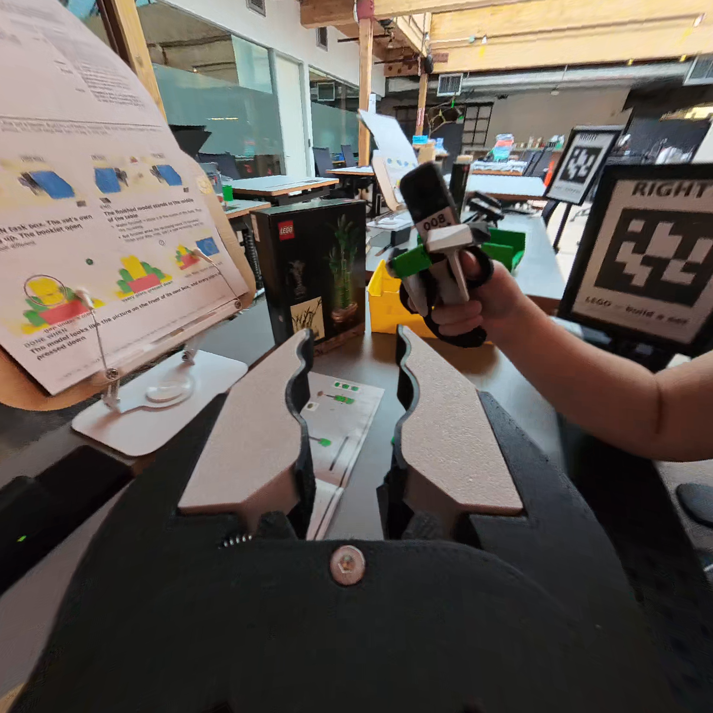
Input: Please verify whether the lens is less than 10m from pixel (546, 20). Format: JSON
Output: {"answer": true}
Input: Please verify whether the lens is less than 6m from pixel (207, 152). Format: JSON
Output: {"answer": true}
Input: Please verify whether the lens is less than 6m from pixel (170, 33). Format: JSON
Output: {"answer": true}
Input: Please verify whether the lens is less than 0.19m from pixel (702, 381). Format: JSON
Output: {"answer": false}
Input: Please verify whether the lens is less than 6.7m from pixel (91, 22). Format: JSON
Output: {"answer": true}
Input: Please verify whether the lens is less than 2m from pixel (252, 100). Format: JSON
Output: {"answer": false}
